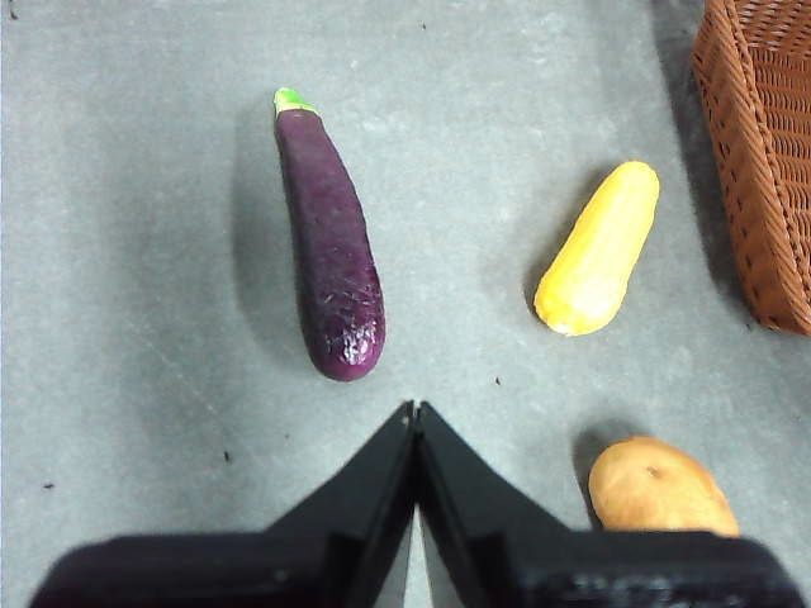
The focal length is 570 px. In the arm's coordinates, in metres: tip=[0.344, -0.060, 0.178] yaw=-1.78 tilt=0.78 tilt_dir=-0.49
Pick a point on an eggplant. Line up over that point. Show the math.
Eggplant: pixel (331, 242)
Where the gripper would land: (324, 483)
Offset right in the picture ≈ -0.008 m
Offset up in the picture ≈ 0.111 m
Picture right, in the arm's axes = (cos(yaw), sin(yaw)) = (cos(-1.78), sin(-1.78)) = (-0.208, -0.978)
Picture up, in the arm's axes = (-sin(yaw), cos(yaw)) = (0.978, -0.208)
Move = offset right × picture right + offset up × picture up = -0.008 × (-0.208, -0.978) + 0.111 × (0.978, -0.208) = (0.110, -0.015) m
Target = tip + move = (0.344, -0.060) + (0.110, -0.015) = (0.454, -0.075) m
Length of the move = √(0.110² + (-0.015)²) = 0.111 m
Lined up to begin with (within 0.02 m)? 0.111 ≥ 0.02, so no
